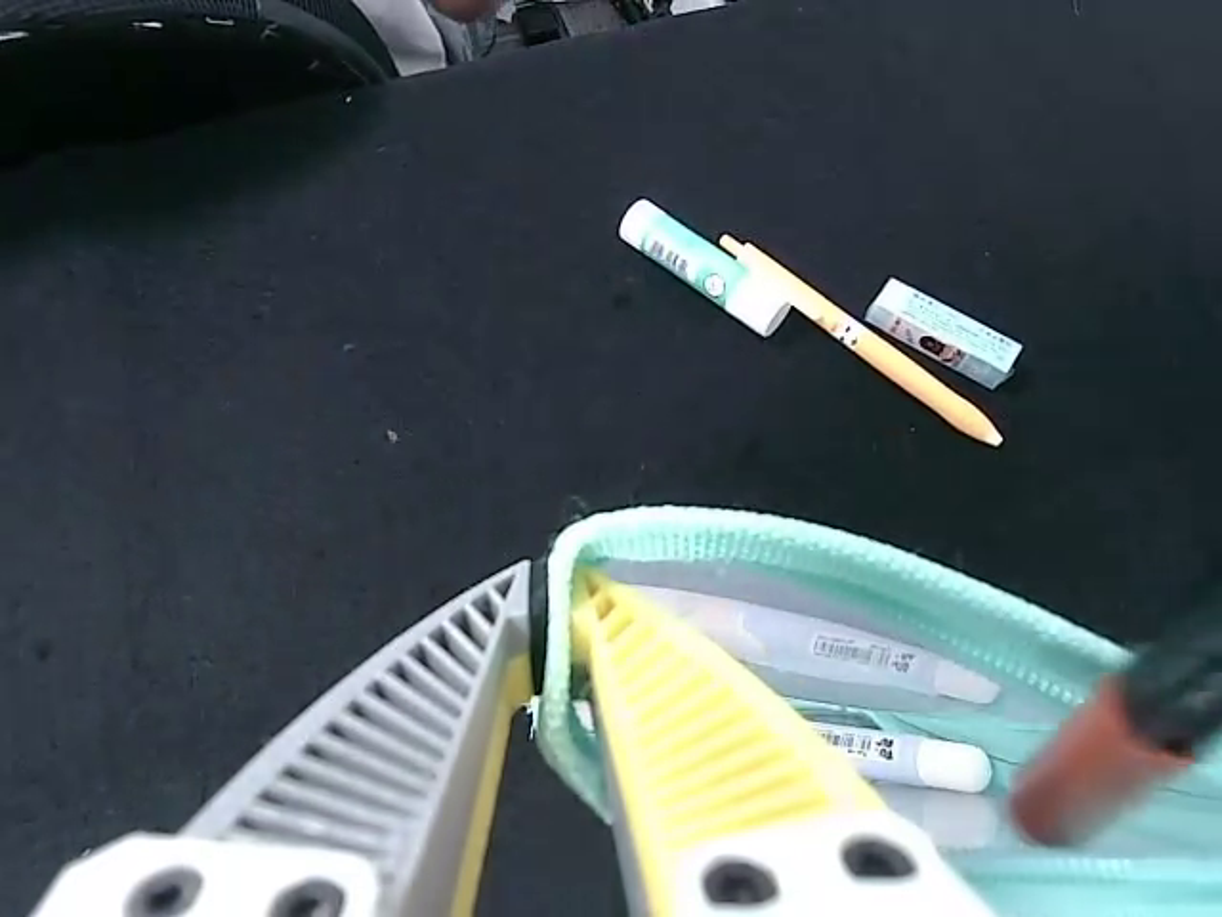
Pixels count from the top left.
Q: Checking: how far is the small eraser from my camera right now? Round it.
A: 12 inches
Q: the depth at the mint-white glue stick? Round it.
A: 12 inches
Q: What is the depth value of the orange pen? Round it.
A: 12 inches
Q: The mint-white glue stick: how long? Round it.
A: 3 inches
Q: Compute the real length of the small eraser. Round it.
A: 2 inches
